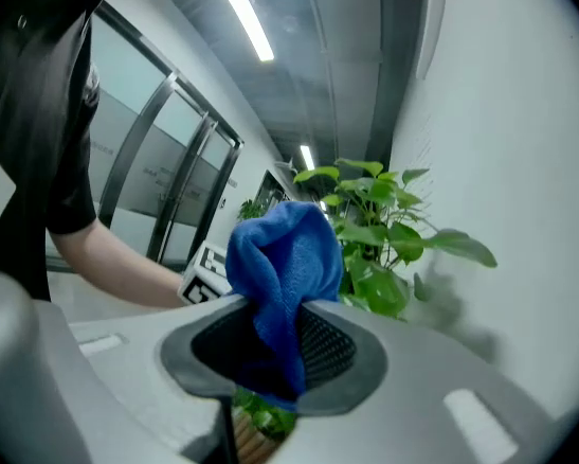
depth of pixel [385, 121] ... 197.6 cm
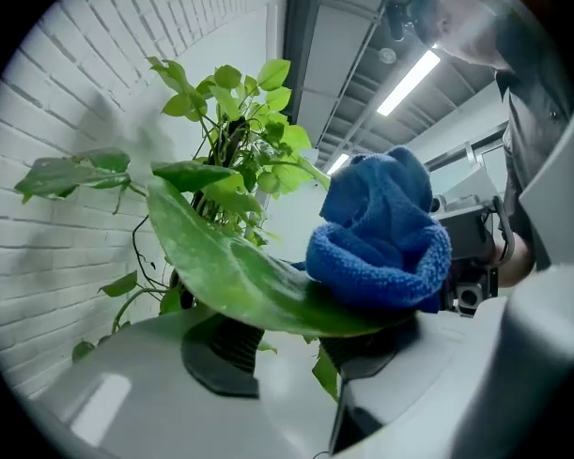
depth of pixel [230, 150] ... 42.4 cm
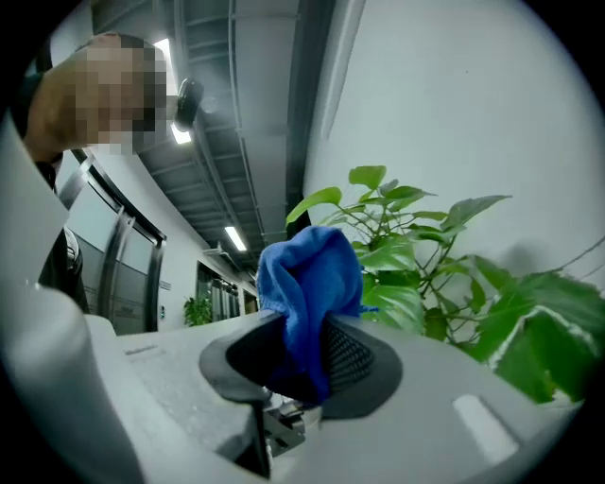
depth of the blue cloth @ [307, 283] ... 9.8 cm
